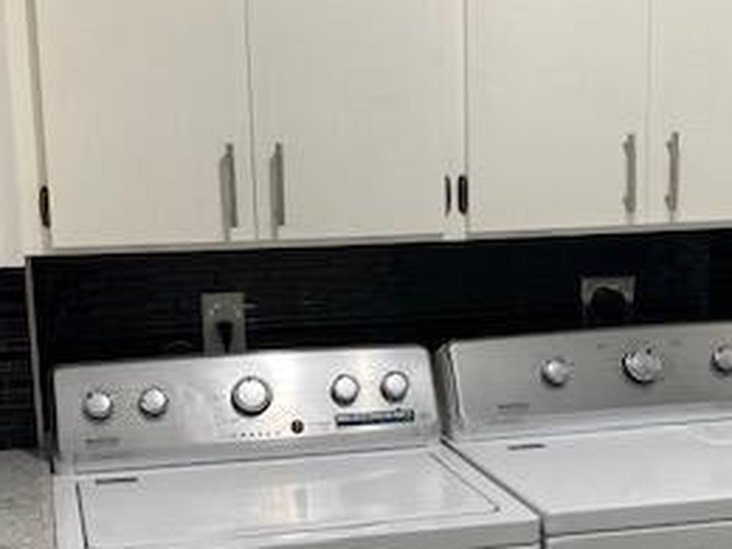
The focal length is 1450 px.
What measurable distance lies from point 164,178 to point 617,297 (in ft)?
3.26

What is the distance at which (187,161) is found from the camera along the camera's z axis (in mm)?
2347

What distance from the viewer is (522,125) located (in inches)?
97.1

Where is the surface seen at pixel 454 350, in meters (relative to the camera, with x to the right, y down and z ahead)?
(0.16, 0.14, 2.60)

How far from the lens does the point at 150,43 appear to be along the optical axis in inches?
91.1

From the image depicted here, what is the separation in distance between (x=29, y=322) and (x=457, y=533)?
989 mm

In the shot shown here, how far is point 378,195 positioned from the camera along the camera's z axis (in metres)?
2.43

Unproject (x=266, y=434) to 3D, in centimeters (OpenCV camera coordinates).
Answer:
(-17, 28, 247)

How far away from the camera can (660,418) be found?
2.66 m

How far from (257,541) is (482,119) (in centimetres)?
85

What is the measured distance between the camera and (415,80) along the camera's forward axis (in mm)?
2413

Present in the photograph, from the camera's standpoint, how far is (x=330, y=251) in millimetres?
2738

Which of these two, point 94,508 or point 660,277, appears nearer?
point 94,508

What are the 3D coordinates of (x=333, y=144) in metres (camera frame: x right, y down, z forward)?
(-0.05, -0.21, 2.40)

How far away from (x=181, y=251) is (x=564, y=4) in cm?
81

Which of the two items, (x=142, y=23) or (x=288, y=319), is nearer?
(x=142, y=23)

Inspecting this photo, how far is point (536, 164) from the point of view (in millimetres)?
2481

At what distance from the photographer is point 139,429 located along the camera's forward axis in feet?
8.02

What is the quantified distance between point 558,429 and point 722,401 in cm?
33

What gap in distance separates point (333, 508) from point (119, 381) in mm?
510

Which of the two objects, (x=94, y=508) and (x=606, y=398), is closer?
(x=94, y=508)
